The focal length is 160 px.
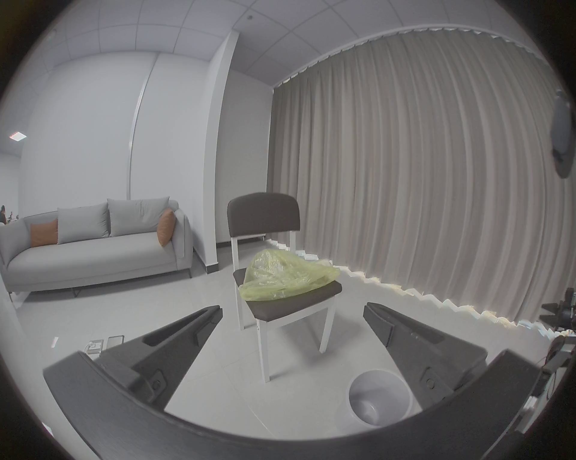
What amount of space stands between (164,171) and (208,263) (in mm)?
1282

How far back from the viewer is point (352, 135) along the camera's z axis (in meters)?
1.474

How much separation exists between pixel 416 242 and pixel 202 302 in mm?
1836

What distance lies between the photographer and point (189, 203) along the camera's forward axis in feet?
5.585

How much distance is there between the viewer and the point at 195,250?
195.2 centimetres

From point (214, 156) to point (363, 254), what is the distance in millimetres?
1820

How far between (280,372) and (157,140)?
8.240 feet

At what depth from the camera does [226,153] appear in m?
2.040

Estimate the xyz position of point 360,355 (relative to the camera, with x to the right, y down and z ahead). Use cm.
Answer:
(38.8, 67.6, 65.7)

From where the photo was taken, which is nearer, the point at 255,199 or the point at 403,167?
the point at 255,199

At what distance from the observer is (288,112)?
2.084 meters

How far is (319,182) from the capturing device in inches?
73.56

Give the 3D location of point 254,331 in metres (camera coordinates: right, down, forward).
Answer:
(-0.207, 0.613, 0.837)

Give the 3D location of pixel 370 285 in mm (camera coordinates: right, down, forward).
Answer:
(804, 541, 1384)

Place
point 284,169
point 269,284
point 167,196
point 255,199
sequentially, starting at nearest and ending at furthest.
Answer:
1. point 269,284
2. point 255,199
3. point 167,196
4. point 284,169

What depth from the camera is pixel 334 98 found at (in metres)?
1.521

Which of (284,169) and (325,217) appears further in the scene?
(284,169)

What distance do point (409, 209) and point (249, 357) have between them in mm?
1620

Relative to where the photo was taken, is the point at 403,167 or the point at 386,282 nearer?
the point at 403,167

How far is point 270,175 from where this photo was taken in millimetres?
2537

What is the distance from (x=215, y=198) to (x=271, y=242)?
1.189 meters

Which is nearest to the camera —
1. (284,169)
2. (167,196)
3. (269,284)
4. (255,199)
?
(269,284)

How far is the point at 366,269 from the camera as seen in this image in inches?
59.68
